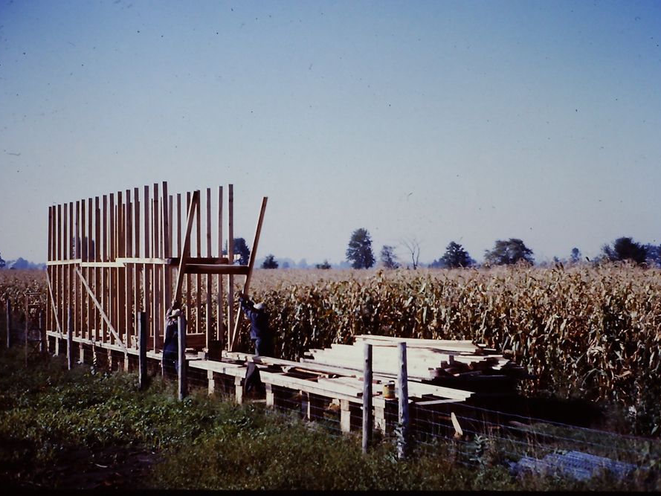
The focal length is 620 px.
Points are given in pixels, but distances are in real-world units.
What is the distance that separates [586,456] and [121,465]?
5746mm

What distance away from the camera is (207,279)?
44.3 ft

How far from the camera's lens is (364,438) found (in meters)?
7.94

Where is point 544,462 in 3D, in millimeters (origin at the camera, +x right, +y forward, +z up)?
(2464, 7085, -2465)

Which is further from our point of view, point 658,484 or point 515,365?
point 515,365

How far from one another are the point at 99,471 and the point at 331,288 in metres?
8.62

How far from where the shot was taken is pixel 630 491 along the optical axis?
19.2 feet

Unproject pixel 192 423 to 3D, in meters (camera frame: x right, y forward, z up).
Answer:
(-2.12, 9.43, -2.69)

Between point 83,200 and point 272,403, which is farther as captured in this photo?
point 83,200

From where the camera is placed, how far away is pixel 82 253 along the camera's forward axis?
653 inches

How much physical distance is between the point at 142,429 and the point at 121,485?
2118 millimetres

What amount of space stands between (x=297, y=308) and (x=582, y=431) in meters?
8.06

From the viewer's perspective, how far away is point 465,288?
530 inches

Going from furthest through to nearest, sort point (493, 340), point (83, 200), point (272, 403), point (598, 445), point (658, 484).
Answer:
point (83, 200), point (493, 340), point (272, 403), point (598, 445), point (658, 484)

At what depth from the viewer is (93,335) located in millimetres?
16059

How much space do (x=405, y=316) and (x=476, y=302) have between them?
1.84m

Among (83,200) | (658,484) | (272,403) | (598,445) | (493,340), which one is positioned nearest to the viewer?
(658,484)

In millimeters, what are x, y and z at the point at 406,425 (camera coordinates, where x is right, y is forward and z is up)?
(959, 7784, -2249)

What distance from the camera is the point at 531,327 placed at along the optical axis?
12074 mm

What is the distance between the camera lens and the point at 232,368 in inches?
447

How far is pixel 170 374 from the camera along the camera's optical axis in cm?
1297

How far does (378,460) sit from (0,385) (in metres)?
7.56

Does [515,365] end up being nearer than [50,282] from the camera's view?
Yes
